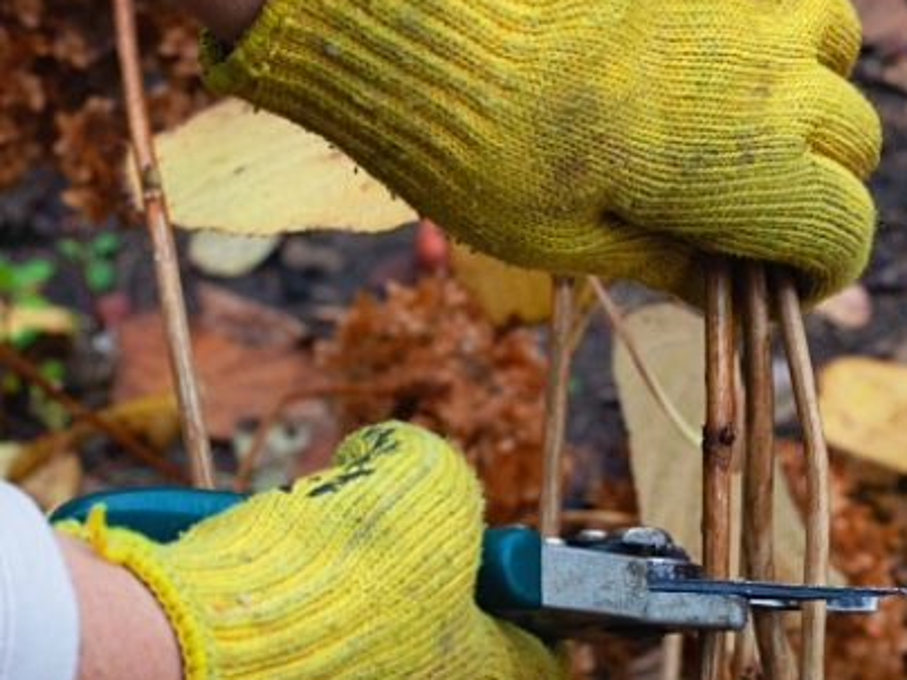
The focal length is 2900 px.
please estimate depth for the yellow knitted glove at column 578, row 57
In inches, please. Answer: 28.4 in
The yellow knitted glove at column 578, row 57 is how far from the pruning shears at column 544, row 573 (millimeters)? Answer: 129 mm
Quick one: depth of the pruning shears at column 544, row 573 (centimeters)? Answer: 69.1 cm
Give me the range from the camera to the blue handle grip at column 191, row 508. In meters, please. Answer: 0.703 m
